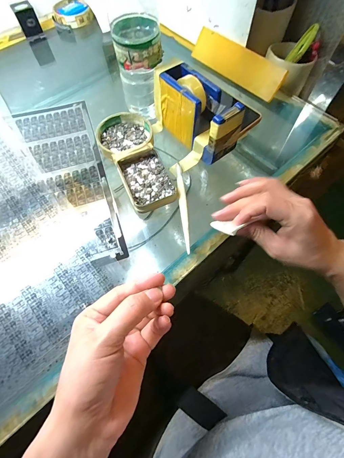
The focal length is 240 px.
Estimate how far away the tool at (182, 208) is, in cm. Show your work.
Edge pixels: (178, 163), (188, 254)
Real size parallel to the image plane ≈ 12.0 cm
Apparent size = √((188 − 178)² + (254 − 163)²) = 92 px
Depth = focal length × real size ÷ apparent size = 240 × 12.0 ÷ 92 = 31.3 cm
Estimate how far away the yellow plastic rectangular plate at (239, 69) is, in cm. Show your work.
Edge pixels: (196, 42), (280, 87)
Real size parallel to the image plane ≈ 16.5 cm
Apparent size = √((280 − 196)² + (87 − 42)²) = 95 px
Depth = focal length × real size ÷ apparent size = 240 × 16.5 ÷ 95 = 41.7 cm
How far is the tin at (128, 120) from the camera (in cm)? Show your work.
Edge pixels: (97, 143), (149, 122)
Real size parallel to the image plane ≈ 8.6 cm
Apparent size = √((149 − 97)² + (143 − 122)²) = 56 px
Depth = focal length × real size ÷ apparent size = 240 × 8.6 ÷ 56 = 36.9 cm
